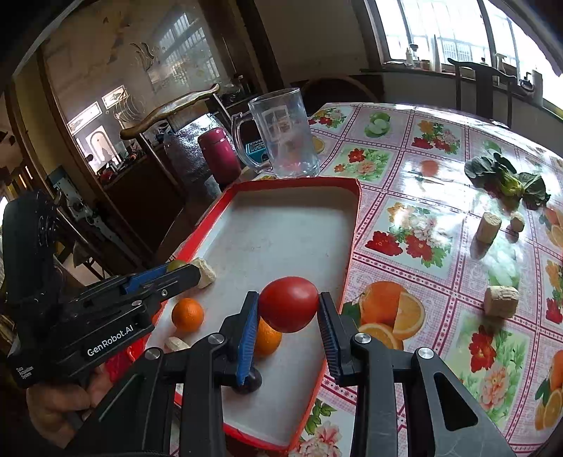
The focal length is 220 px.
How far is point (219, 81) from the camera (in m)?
1.232
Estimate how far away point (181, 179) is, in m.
0.678
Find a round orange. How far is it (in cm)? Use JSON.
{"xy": [188, 313], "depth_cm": 19.4}
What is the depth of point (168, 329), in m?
0.218
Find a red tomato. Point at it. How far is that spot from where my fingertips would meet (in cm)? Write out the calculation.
Where the fingertips would meet: pixel (288, 300), depth ≈ 12.9 cm
Red tomato: pixel (288, 303), depth ≈ 10.7 cm
Ahead = object depth - fingertip depth = 10.7 - 12.9 = -2.2 cm
Right of the fingertips ≈ 0.0 cm
Down from the fingertips ≈ -0.4 cm
Distance = sqrt(ahead^2 + right^2 + down^2) = sqrt((-2.2)^2 + 0.0^2 + (-0.4)^2) = 2.2 cm
